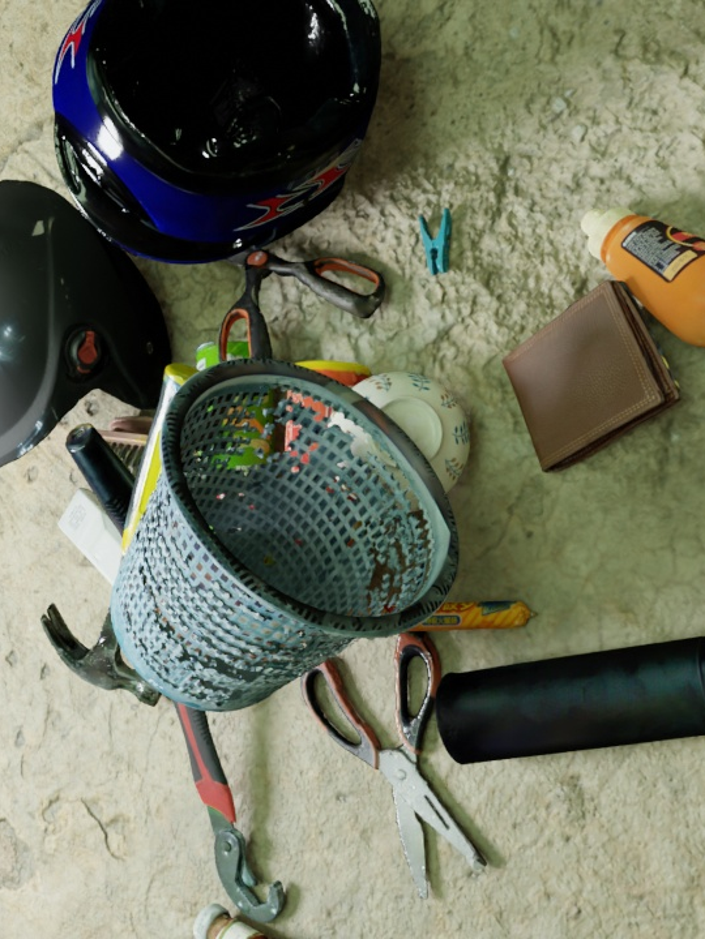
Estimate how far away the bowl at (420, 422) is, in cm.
92.7
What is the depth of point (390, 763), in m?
0.945
